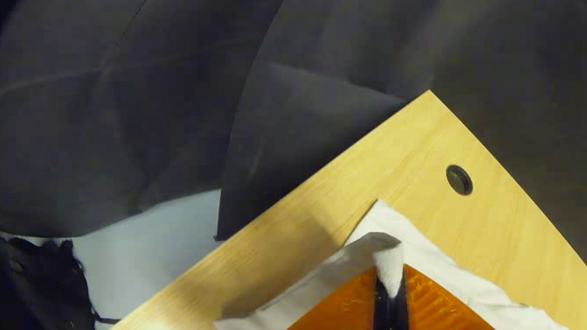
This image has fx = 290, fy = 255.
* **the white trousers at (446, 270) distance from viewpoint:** 26.1 cm.
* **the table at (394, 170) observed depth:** 34.1 cm.
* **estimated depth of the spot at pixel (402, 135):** 38.4 cm.
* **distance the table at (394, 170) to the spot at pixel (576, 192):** 38.8 cm.
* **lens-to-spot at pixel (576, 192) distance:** 31.6 cm.
